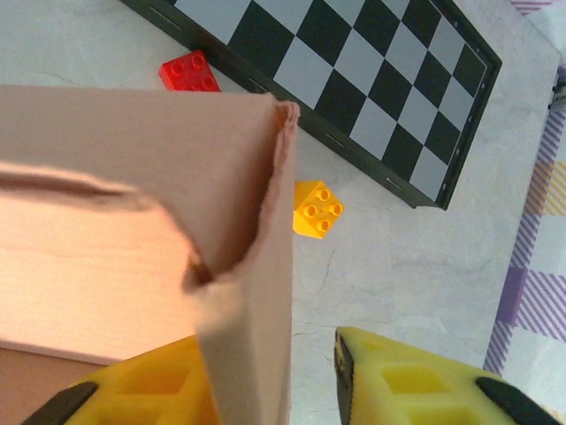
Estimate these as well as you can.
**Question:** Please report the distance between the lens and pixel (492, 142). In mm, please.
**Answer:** About 441 mm

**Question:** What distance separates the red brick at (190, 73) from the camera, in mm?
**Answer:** About 245 mm

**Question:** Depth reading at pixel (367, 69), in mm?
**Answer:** About 293 mm

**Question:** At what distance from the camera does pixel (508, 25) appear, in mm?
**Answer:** About 441 mm

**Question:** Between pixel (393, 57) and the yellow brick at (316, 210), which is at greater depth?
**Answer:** Pixel (393, 57)

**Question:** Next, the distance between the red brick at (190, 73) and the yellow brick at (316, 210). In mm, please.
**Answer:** About 132 mm

